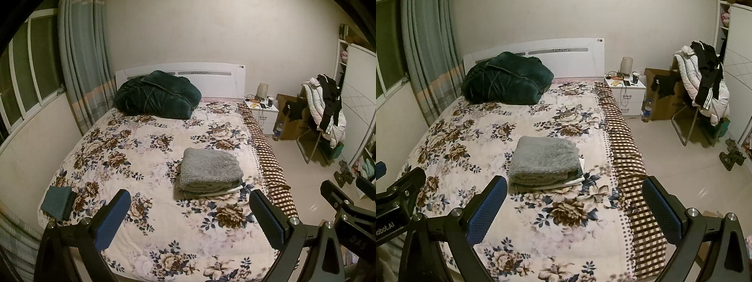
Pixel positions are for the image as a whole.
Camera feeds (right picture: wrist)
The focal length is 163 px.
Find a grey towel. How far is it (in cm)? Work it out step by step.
Location: (546, 159)
Endpoints: (509, 165), (579, 158)
Span in pixels = sqrt((579 - 509)^2 + (165 - 158)^2) = 70 px
Actual span: about 31.3 cm
Depth = focal length * actual span / span in pixels = 163 * 31.3 / 70 = 72.9 cm
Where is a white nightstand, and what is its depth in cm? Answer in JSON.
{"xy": [627, 94], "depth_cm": 178.7}
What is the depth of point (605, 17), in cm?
150.2
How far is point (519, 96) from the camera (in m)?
1.373
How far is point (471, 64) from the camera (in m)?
1.758
